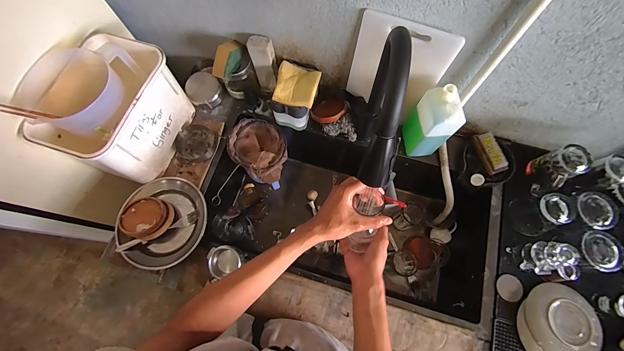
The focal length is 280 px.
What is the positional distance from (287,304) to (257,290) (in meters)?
0.183

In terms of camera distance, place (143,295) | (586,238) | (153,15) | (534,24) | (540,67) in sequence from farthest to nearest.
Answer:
(143,295)
(153,15)
(586,238)
(540,67)
(534,24)

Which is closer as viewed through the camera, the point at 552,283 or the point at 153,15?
the point at 552,283

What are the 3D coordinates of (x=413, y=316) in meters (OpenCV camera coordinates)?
(0.226, 0.313, 0.627)

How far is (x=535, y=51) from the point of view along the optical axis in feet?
1.698

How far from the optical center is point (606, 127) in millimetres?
641

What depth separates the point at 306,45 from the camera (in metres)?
0.658

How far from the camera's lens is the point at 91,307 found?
1.545m

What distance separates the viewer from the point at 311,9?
1.858 ft

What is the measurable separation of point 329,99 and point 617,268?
2.455 feet

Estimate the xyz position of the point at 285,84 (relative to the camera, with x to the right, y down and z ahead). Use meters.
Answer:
(-0.063, -0.218, 0.677)

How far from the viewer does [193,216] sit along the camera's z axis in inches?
26.47

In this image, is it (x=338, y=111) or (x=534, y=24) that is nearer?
(x=534, y=24)

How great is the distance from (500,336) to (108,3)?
47.86 inches

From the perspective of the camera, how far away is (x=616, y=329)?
607mm

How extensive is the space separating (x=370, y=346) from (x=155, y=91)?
0.652 m

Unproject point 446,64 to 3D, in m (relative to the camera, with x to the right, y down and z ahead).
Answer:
(0.269, -0.222, 0.564)

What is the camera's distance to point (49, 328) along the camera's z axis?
1539mm

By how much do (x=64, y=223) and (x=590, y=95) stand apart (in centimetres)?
124.6

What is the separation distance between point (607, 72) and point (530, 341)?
22.02 inches

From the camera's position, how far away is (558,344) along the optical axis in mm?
593

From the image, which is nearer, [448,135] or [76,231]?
[448,135]

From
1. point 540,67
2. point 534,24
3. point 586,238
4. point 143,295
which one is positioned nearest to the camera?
point 534,24
